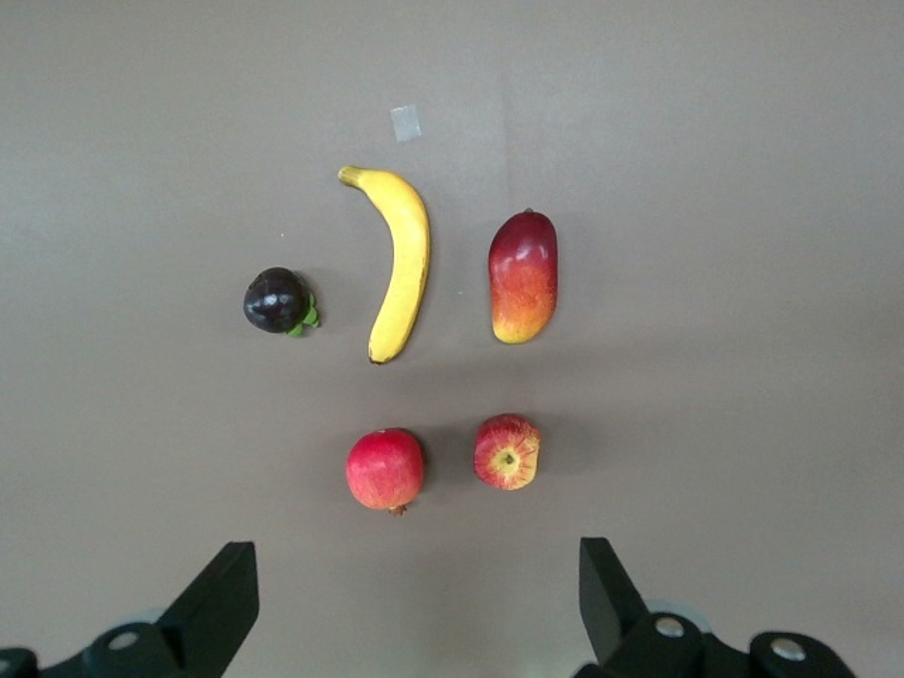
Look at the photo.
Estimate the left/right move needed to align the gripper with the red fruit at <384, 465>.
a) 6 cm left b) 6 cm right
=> a
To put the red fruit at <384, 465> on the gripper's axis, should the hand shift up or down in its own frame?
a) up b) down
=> b
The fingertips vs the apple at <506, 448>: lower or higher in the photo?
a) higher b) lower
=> b
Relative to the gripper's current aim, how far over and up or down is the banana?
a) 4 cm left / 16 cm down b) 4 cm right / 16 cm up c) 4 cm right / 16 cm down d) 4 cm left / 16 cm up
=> d
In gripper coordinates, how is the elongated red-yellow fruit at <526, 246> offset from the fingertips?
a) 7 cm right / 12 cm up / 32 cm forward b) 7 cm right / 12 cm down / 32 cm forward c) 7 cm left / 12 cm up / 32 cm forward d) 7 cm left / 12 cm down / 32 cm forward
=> a
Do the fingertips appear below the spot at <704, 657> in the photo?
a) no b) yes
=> a
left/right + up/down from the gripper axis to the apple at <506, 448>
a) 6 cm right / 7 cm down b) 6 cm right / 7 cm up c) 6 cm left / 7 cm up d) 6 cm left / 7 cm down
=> a
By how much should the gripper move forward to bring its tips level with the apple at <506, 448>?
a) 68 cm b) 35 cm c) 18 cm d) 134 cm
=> b
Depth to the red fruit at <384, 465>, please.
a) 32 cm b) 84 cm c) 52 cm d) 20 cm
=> c
